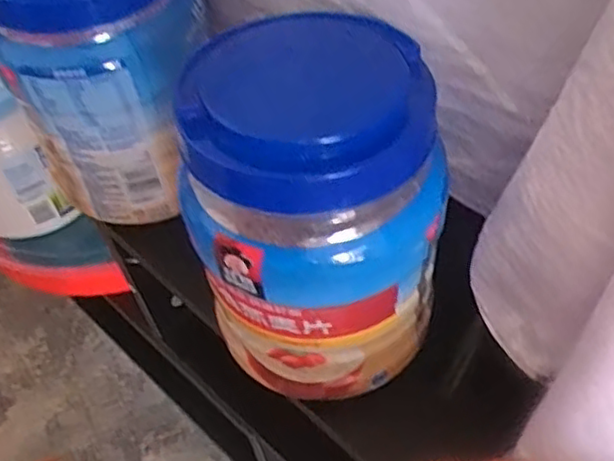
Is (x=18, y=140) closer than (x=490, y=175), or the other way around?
(x=490, y=175)

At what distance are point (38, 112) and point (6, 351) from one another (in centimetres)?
64.1

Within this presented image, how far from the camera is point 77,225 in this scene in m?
0.716

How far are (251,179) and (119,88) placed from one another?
0.594 feet

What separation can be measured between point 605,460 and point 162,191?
33.8cm

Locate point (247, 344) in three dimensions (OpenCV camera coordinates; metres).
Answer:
(-0.035, 0.067, 0.393)

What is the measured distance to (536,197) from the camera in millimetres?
281

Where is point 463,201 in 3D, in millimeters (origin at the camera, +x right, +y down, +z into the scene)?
(92, -17, 388)

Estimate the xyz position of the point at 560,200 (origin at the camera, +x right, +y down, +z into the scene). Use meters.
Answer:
(0.104, -0.012, 0.267)

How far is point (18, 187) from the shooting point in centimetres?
65.9

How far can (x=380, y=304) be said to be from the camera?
1.127 ft

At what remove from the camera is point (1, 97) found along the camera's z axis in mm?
604

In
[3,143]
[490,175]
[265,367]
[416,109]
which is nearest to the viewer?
[416,109]

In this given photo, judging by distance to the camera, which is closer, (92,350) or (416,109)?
(416,109)

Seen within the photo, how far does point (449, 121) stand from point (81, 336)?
0.756m

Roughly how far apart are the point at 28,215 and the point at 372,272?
1.556 ft

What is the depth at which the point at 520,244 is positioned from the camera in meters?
0.306

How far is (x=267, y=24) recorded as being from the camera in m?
0.341

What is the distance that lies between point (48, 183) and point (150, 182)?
0.224 m

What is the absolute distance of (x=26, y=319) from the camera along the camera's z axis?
3.275 feet

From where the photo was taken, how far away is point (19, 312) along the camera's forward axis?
1008 millimetres

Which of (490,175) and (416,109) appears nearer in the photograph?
(416,109)

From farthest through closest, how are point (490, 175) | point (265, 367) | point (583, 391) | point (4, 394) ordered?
point (4, 394) > point (265, 367) > point (490, 175) > point (583, 391)
